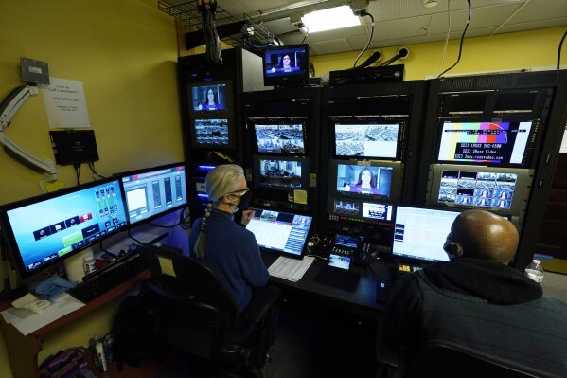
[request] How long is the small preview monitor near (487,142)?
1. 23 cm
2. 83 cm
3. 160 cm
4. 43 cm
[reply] 4
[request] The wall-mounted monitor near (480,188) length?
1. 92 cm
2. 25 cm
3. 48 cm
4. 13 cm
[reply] 3
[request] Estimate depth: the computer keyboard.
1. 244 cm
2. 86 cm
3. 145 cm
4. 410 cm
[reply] 3
